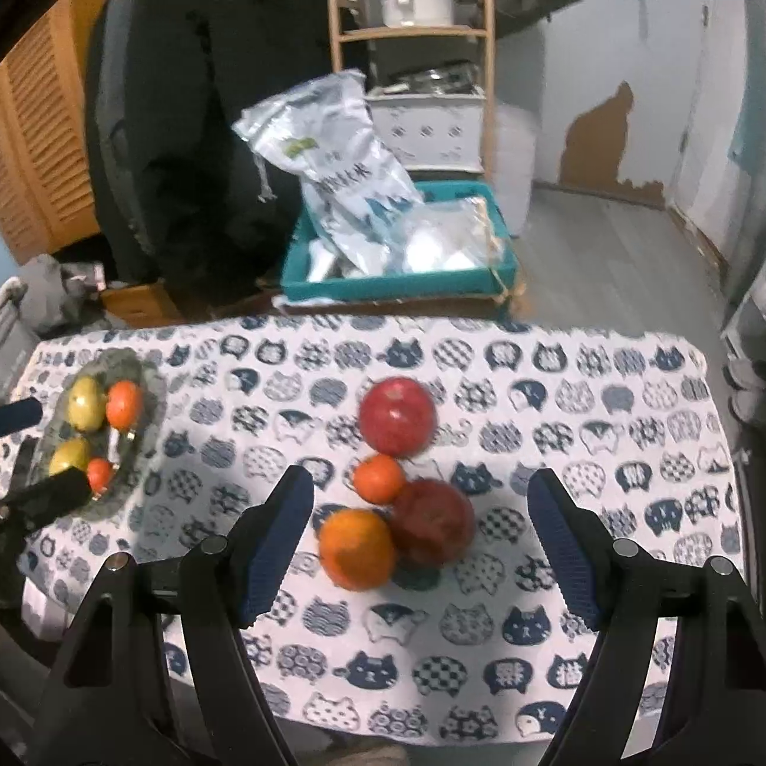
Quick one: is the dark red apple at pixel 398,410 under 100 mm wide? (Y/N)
Y
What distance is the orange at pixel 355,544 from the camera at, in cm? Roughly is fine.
23 cm
